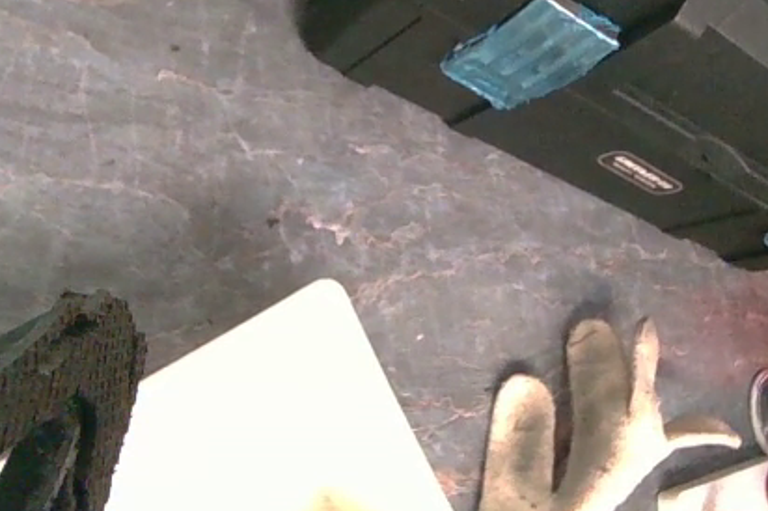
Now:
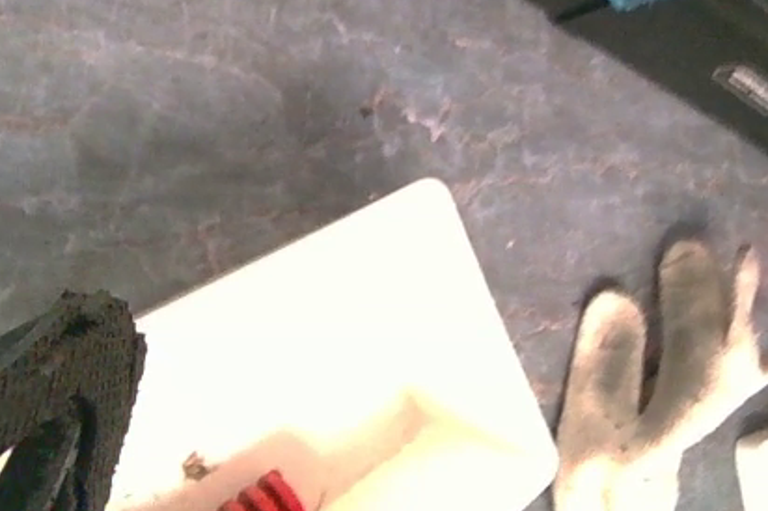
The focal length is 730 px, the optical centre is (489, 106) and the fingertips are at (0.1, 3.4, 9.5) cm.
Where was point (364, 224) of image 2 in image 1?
[263, 330]
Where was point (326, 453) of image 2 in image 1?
out of view
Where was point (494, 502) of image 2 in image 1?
out of view
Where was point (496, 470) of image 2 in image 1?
out of view
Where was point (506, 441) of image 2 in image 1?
out of view
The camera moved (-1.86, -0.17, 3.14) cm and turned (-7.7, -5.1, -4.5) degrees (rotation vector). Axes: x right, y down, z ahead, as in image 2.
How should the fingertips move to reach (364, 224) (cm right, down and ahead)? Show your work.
Match in image 1: (263, 330)
Lens distortion: small
Without the rotation = (263, 330) rotated by (7.7, 5.1, 4.5) degrees = (326, 208)
Parallax in x = 326 - 364 = -38 px
Pixels from centre = 326 - 489 = -163 px
Depth = (focal length × move right - pixels from centre × move ahead) / parallax = (730 × (-1.86) - (-163) × 3.14) / (-38) = (-1357.8 - (-511.82)) / (-38) = -845.98 / (-38) = 22.3 cm
Right of the camera = (x - centre x) × depth / focal length = (364 - 489) × 22.3 / 730 = -3.8 cm
Down from the camera = (y - centre y) × depth / focal length = (224 - 106) × 22.3 / 730 = 3.6 cm
From the fingertips = (right, down, depth) - fingertips = (-3.8, 3.6, 22.3) - (0.1, 3.4, 9.5) = (-3.9, 0.2, 12.8) cm
Between the fingers? no
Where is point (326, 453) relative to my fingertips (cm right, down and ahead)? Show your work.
Match in image 1: out of view, so can't triangulate
Depth by eye ≈ 27.0 cm
Right of the camera = (x - centre x) × depth / focal length = (326 - 489) × 27.0 / 730 = -6.0 cm
Down from the camera = (y - centre y) × depth / focal length = (453 - 106) × 27.0 / 730 = 12.8 cm
From the fingertips = (right, down, depth) - fingertips = (-6.0, 12.8, 27.0) - (0.1, 3.4, 9.5) = (-6.1, 9.4, 17.5) cm
Between the fingers? no
